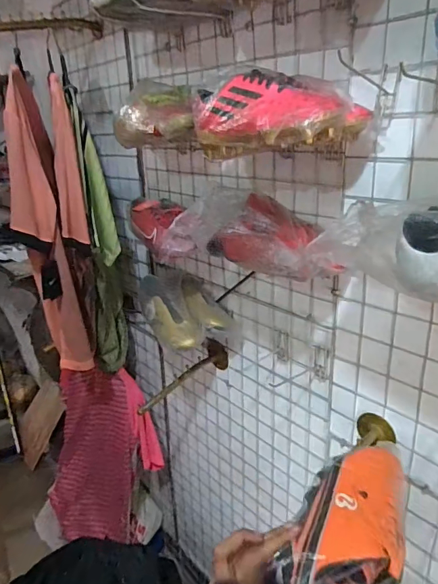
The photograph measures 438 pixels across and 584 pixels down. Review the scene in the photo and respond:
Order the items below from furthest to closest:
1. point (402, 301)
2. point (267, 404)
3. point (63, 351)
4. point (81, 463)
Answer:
point (81, 463), point (63, 351), point (267, 404), point (402, 301)

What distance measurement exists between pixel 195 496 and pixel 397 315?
3.333ft

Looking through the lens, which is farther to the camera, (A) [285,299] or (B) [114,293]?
(B) [114,293]

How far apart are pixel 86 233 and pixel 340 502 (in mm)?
799

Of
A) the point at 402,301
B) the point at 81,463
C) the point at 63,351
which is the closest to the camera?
the point at 402,301

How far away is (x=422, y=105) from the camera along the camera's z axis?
0.574 m

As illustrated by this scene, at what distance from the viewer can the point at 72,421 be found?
61.42 inches

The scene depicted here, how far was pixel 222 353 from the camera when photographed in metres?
1.079

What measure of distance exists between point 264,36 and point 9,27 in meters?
0.656

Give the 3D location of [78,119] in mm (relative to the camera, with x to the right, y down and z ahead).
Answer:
(-313, -383, 952)

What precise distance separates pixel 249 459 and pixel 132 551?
34.9cm

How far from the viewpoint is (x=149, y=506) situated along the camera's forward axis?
5.299 ft

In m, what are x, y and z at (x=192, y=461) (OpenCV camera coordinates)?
(-0.084, 0.532, 1.345)

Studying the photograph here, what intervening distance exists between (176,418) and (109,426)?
0.911 ft

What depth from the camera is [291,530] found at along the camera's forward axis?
0.417 m

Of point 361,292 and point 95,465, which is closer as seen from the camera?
point 361,292

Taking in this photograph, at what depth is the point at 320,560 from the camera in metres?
0.380

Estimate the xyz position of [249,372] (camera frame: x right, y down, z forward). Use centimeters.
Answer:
(7.1, 18.9, 101.2)

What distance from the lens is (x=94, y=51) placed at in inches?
45.87

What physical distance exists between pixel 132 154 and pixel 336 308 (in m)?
0.776

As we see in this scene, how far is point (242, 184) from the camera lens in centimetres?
86.3

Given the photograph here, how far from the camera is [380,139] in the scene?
24.67 inches

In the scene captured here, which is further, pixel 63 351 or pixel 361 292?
pixel 63 351
